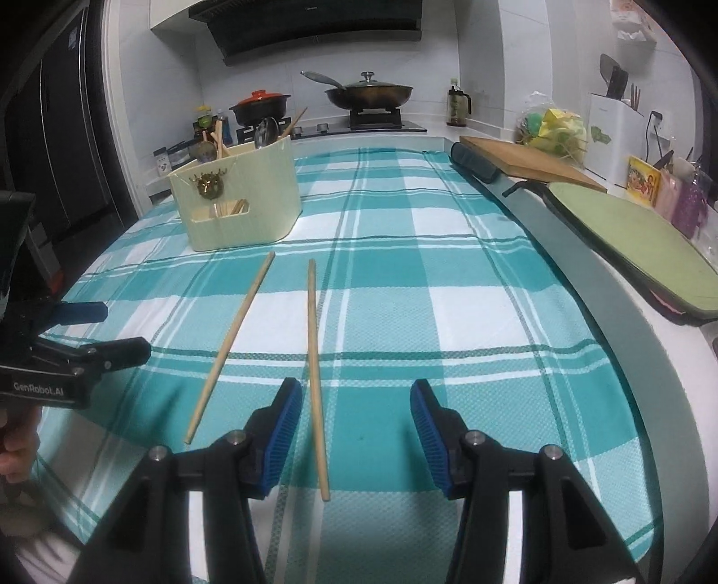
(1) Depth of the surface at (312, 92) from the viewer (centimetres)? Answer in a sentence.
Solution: The surface at (312, 92) lies at roughly 97.6 centimetres from the camera.
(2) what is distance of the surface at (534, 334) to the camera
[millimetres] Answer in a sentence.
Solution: Along the camera's viewing axis, the surface at (534, 334) is 194 millimetres out.
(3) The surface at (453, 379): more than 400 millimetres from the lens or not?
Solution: no
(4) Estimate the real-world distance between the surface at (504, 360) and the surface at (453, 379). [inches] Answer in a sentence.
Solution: From the surface at (504, 360) to the surface at (453, 379) it is 1.7 inches.
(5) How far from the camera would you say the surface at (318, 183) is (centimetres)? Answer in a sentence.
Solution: The depth of the surface at (318, 183) is 50.7 centimetres.
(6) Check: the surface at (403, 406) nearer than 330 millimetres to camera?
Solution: yes
